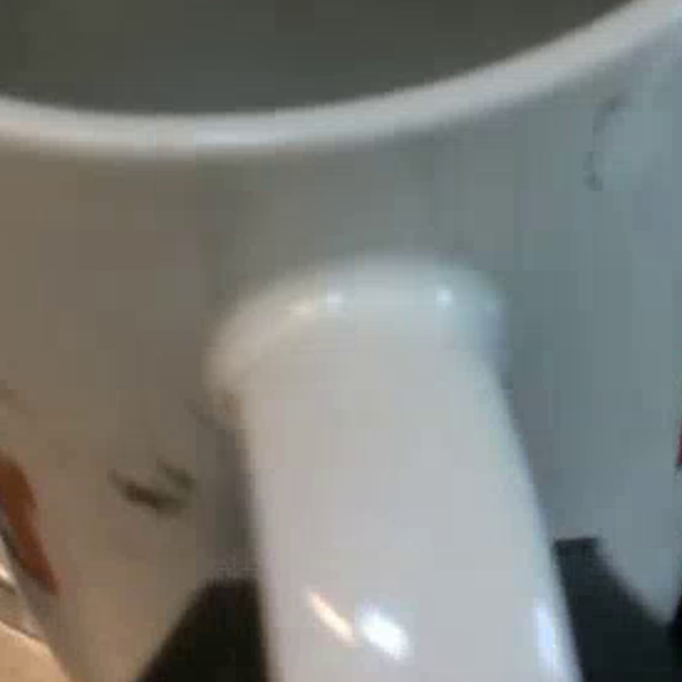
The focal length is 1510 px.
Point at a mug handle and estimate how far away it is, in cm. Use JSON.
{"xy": [405, 559], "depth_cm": 8.6}
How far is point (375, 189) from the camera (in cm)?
9.6
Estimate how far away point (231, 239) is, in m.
0.097
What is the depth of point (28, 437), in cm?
11.9
